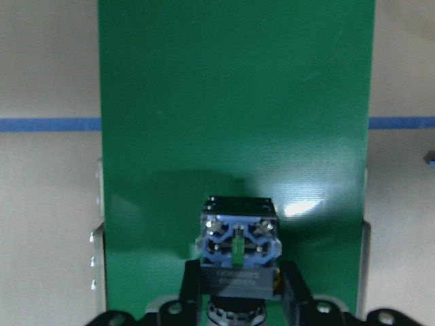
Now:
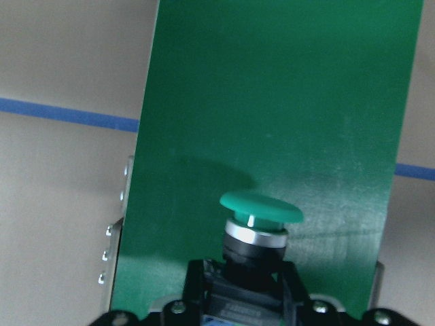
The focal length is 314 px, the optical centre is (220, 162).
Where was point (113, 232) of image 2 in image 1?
[96, 238]
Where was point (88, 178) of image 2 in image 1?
[67, 185]
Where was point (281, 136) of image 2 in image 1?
[247, 112]
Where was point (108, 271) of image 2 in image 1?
[98, 276]
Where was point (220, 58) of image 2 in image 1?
[171, 41]
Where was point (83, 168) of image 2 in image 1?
[60, 176]
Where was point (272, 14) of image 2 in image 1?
out of view
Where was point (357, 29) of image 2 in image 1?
out of view
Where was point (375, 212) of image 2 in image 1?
[354, 172]
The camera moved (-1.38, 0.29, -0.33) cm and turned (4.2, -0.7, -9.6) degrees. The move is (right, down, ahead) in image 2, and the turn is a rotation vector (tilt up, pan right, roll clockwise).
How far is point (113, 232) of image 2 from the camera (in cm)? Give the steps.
Same point in image 1: (96, 238)
Lens distortion: small
With the camera's turn undone = (96, 238) rotated by (-4.2, 0.7, 9.6) degrees = (85, 240)
Parallax in x = 85 - 113 = -28 px
Pixels from centre = 85 - 220 = -135 px
Depth = (focal length * move right - pixels from centre * move ahead) / parallax = (314 * (-1.38) - (-135) * (-0.33)) / (-28) = (-433.32 - 44.55) / (-28) = -477.87 / (-28) = 17.1 cm
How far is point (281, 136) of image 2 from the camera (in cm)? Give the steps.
Same point in image 1: (247, 112)
Lens distortion: small
With the camera's turn undone = (247, 112) rotated by (-4.2, 0.7, 9.6) degrees = (257, 141)
Parallax in x = 257 - 281 = -24 px
Pixels from centre = 257 - 220 = 37 px
Depth = (focal length * move right - pixels from centre * move ahead) / parallax = (314 * (-1.38) - 37 * (-0.33)) / (-24) = (-433.32 - (-12.21)) / (-24) = -421.11 / (-24) = 17.5 cm
